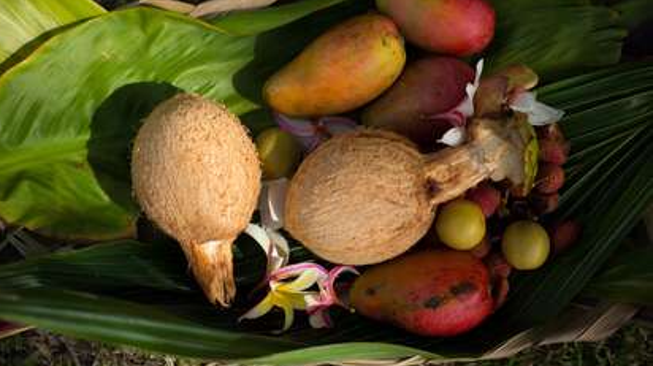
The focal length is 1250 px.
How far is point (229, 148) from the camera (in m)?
1.011
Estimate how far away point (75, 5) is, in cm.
107.6
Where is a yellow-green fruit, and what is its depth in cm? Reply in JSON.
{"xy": [339, 68], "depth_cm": 103.9}
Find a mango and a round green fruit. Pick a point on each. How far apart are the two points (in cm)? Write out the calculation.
Mango: pixel (427, 292), depth: about 103.1 cm
Round green fruit: pixel (462, 224), depth: about 103.4 cm
Difference across the image: about 6.3 cm
Depth difference = 103.4 - 103.1 = 0.3 cm
Total distance = sqrt(difference across the image^2 + depth difference^2) = sqrt(6.3^2 + 0.3^2) = 6.3 cm
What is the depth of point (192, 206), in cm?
100.3
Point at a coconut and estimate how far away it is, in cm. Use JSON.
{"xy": [393, 187], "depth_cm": 100.7}
